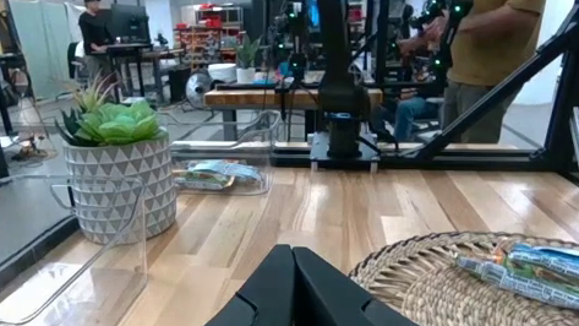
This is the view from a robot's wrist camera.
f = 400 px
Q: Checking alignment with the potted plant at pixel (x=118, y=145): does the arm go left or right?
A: left
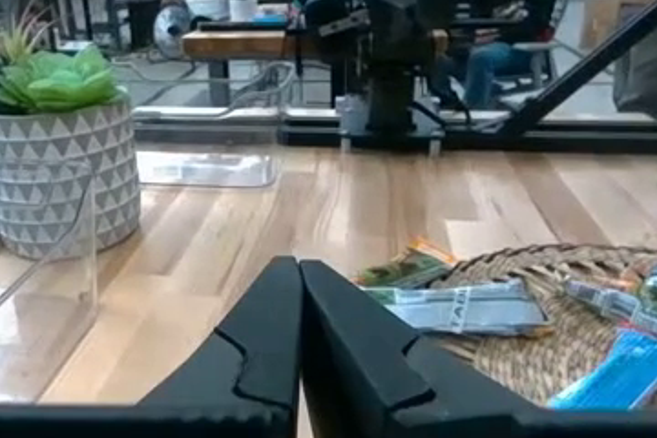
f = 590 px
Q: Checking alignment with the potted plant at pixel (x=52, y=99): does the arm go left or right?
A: left
